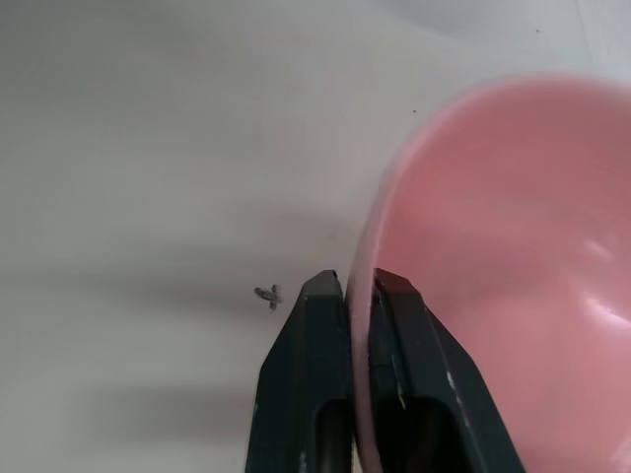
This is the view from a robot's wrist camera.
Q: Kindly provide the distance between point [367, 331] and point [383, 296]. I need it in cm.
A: 0.8
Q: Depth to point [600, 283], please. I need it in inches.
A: 5.3
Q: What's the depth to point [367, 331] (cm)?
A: 6.9
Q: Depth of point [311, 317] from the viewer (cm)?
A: 6.8
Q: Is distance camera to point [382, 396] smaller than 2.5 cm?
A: no
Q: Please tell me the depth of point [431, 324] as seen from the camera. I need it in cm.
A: 6.8
